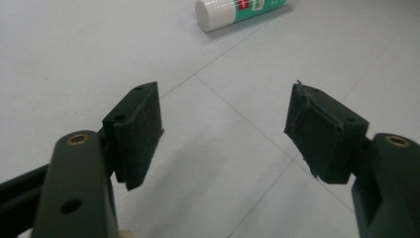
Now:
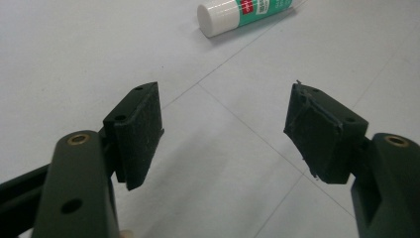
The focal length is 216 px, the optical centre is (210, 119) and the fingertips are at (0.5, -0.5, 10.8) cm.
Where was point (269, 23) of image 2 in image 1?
[265, 19]
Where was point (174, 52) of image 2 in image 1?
[173, 45]
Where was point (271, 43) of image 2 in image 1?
[267, 38]
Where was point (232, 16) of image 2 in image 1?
[228, 12]
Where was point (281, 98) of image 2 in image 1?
[275, 90]
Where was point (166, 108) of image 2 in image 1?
[164, 97]
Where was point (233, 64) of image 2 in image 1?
[229, 58]
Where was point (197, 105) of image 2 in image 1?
[194, 95]
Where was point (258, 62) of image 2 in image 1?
[253, 56]
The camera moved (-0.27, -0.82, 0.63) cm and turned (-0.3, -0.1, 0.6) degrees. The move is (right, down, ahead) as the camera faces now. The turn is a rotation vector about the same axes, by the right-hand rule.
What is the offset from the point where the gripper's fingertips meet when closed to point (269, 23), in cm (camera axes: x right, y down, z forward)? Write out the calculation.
In image 1: (265, 19)
Lens distortion: small
Corrected for the turn = (265, 19) rotated by (0.3, 0.1, -0.6) degrees = (264, 17)
Disparity in y = 17 - 23 = -6 px, too small to triangulate
Estimated depth ≈ 19.2 cm
Right of the camera ≈ 5.4 cm
Down from the camera ≈ -8.6 cm
From the fingertips = (right, down, depth) - fingertips = (5.4, -8.6, 19.2) - (0.5, -0.5, 10.8) = (4.9, -8.1, 8.4) cm
If I closed now, would that point be between the fingertips? no
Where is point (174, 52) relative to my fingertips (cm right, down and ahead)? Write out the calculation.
In image 1: (173, 45)
Lens distortion: small
Corrected for the turn = (173, 45) rotated by (0.3, 0.1, -0.6) degrees = (173, 44)
Disparity in y = 44 - 52 = -8 px, too small to triangulate
Estimated depth ≈ 17.1 cm
Right of the camera = (x - centre x) * depth / focal length = (174 - 210) * 17.1 / 216 = -2.9 cm
Down from the camera = (y - centre y) * depth / focal length = (52 - 119) * 17.1 / 216 = -5.3 cm
From the fingertips = (right, down, depth) - fingertips = (-2.9, -5.3, 17.1) - (0.5, -0.5, 10.8) = (-3.4, -4.8, 6.3) cm
If I closed now, would that point be between the fingertips? no
